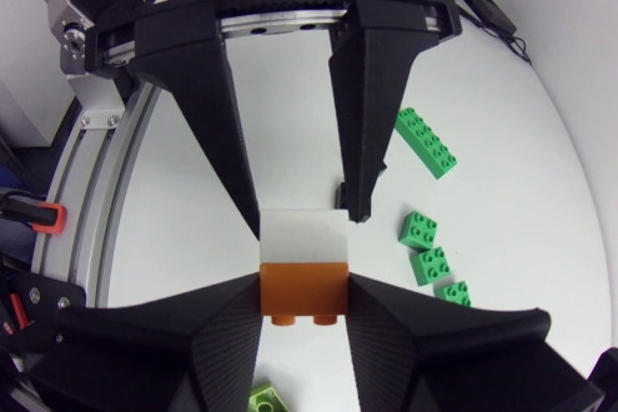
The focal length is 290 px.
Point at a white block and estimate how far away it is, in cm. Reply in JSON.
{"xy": [304, 235], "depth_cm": 9.9}
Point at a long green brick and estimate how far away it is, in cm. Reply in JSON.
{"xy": [423, 141], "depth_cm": 31.7}
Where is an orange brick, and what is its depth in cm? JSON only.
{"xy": [304, 287], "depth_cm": 9.6}
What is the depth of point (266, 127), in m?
0.306
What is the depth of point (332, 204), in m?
0.285
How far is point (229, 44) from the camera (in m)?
0.356
